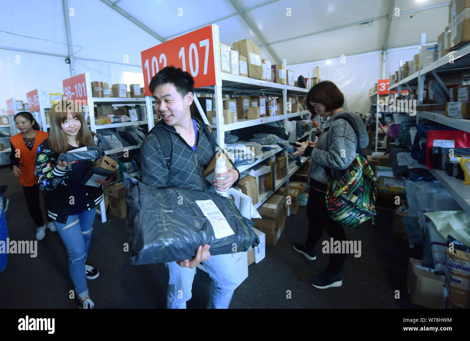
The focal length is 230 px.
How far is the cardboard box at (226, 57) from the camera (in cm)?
180.8
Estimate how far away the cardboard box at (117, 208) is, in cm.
333.2
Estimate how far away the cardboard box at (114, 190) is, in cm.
326.4
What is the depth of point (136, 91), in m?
3.773
